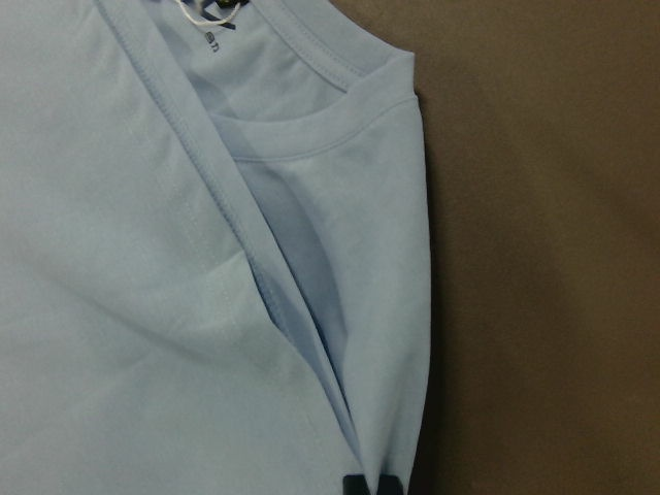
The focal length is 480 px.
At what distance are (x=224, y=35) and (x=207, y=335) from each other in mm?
138

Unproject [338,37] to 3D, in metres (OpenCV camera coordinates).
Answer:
(0.003, -0.091, 0.208)

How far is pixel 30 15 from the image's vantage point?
252 mm

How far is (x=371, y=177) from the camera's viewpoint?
198 millimetres

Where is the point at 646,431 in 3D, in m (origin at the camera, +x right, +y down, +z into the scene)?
(0.110, 0.065, 0.166)

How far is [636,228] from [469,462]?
0.348ft

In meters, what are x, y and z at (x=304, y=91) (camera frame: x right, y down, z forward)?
(-0.012, -0.068, 0.209)

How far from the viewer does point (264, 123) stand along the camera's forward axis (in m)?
0.213

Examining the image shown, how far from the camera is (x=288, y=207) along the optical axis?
0.677ft

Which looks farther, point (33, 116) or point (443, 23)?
point (33, 116)

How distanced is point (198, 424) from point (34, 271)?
11.5 centimetres

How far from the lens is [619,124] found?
6.95 inches

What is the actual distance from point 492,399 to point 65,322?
7.75 inches

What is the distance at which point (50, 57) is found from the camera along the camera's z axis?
0.809ft

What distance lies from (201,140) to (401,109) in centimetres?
9.2

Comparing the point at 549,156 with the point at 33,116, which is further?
the point at 33,116

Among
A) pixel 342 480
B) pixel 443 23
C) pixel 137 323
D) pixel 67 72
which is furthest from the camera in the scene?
pixel 67 72

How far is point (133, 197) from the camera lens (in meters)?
0.226

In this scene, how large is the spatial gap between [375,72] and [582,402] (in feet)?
0.496

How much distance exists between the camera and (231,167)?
21.4cm

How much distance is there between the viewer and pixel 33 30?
0.251m

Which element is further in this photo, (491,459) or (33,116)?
(33,116)

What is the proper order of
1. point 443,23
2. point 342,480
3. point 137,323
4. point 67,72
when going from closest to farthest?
point 342,480 < point 443,23 < point 137,323 < point 67,72
